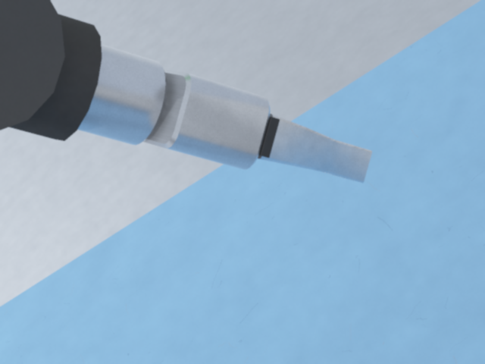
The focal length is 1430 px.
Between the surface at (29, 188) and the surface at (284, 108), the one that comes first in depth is the surface at (284, 108).
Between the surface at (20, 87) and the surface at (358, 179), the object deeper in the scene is the surface at (358, 179).
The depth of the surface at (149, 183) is 3.12 metres.
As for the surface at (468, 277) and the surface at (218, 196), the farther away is the surface at (218, 196).
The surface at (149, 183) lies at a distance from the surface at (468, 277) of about 2.25 metres.
